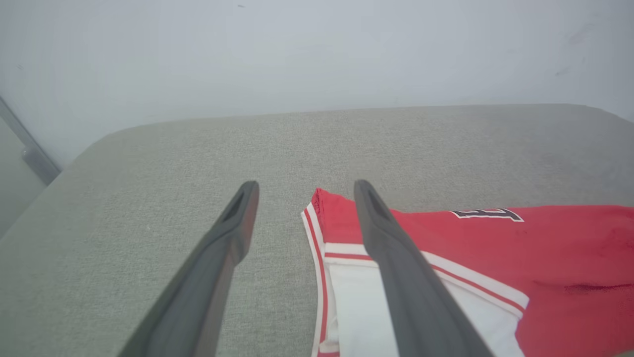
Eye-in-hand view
> the depth at the garment seen at (x=496, y=258)?
A: 105 millimeters
B: 221 millimeters
B: 221 millimeters
> How far back from the lens is pixel (x=540, y=223)?
A: 251 millimeters
B: 515 millimeters
A: 251 millimeters
> How far off is pixel (x=527, y=321) from whoever took this picture?
A: 84 millimeters
B: 179 millimeters
B: 179 millimeters
> Which is nearest the camera out of pixel (x=489, y=309) and pixel (x=501, y=64)?
A: pixel (x=501, y=64)
B: pixel (x=489, y=309)
B: pixel (x=489, y=309)
> Tell me the distance between the camera and pixel (x=203, y=165).
A: 1194 millimeters
B: 632 millimeters
C: 334 millimeters
D: 2257 millimeters
C: 334 millimeters
> At what distance from the camera does pixel (x=79, y=258) appear?
A: 71 millimeters
B: 128 millimeters
C: 39 millimeters
D: 233 millimeters
D: 233 millimeters
